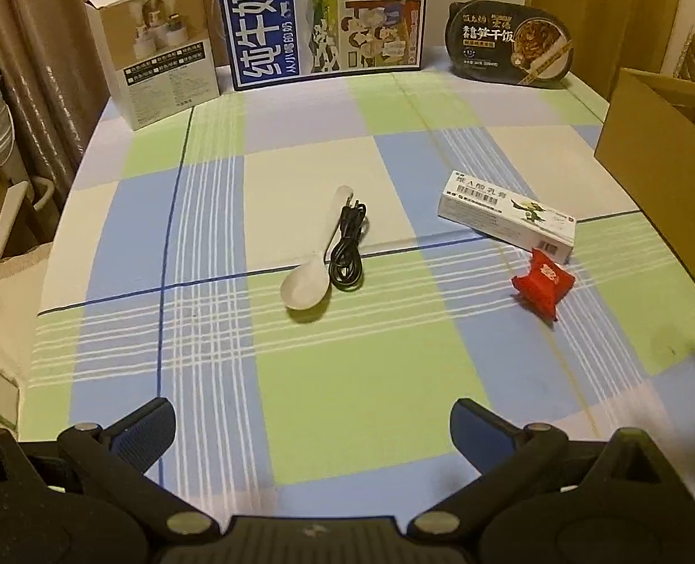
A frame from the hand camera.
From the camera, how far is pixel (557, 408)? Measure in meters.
0.257 meters
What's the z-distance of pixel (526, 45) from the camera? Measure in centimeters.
48.7 centimeters
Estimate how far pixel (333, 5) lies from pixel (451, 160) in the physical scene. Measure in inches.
9.9 inches
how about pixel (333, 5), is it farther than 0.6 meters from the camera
Nope
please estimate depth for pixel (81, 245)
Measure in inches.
13.9 inches
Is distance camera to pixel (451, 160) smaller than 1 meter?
Yep
